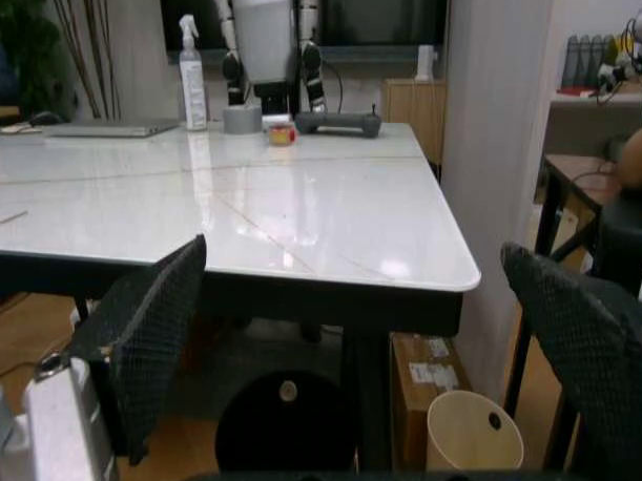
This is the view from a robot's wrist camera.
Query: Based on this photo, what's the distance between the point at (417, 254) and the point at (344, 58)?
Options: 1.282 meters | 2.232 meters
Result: 2.232 meters
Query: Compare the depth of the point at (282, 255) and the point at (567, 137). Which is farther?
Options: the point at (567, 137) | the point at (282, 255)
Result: the point at (567, 137)
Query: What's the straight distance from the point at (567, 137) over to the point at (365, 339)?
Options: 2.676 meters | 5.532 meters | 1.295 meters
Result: 2.676 meters
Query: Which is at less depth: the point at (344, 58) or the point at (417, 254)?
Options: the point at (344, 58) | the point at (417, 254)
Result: the point at (417, 254)
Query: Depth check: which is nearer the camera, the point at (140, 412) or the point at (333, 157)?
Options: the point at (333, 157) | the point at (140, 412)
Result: the point at (140, 412)
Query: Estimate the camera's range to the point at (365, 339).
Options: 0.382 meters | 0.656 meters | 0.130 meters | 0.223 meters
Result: 0.382 meters
